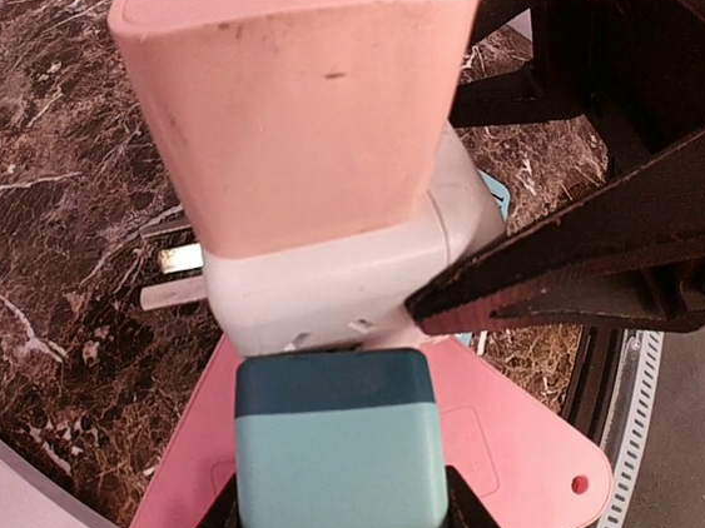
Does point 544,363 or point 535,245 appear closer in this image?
point 535,245

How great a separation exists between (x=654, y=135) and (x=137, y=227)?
29.0 centimetres

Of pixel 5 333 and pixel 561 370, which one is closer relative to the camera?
pixel 5 333

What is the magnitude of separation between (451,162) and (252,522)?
7.8 cm

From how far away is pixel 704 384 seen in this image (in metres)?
0.395

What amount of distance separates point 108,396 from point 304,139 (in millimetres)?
245

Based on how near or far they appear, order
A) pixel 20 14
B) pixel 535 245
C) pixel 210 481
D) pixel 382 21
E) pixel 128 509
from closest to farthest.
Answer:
1. pixel 382 21
2. pixel 535 245
3. pixel 210 481
4. pixel 128 509
5. pixel 20 14

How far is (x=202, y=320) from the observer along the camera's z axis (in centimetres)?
26.2

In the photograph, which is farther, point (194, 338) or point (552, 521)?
point (194, 338)

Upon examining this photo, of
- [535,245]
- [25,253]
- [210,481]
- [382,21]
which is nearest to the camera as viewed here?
[382,21]

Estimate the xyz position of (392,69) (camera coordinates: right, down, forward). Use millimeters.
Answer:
(5, -22, 45)

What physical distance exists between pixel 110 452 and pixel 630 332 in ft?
1.511

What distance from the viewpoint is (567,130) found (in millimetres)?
462

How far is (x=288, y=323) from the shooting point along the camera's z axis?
0.077 meters

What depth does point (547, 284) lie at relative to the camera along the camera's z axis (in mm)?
71

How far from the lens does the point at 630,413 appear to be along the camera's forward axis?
1.114 feet

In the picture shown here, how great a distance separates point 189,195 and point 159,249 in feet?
0.770

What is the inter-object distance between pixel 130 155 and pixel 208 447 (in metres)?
0.261

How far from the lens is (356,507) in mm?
70

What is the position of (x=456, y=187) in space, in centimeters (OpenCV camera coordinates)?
(1.9, -1.4, 7.8)

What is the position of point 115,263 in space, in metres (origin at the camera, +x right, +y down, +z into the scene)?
(-0.157, 0.000, 0.256)

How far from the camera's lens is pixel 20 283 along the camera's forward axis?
228 millimetres

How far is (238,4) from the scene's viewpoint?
0.037 metres
